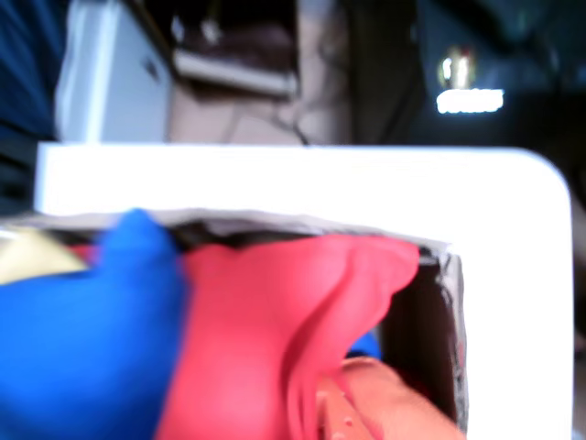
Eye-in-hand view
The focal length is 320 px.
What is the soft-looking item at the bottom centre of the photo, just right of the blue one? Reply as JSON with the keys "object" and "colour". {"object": "piece of fabric", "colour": "red"}
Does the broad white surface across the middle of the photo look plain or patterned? Plain, with no pattern
Tell me how far into the scene the point seen at (x=266, y=340) sits, measured from the camera. I'd estimate 3.8 inches.
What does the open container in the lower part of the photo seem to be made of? Cardboard
what is distance of the surface at (x=16, y=126) to the camera Close to 8.8 inches.
What distance is the point seen at (x=83, y=348) from the camera at? Estimated at 3.9 inches.
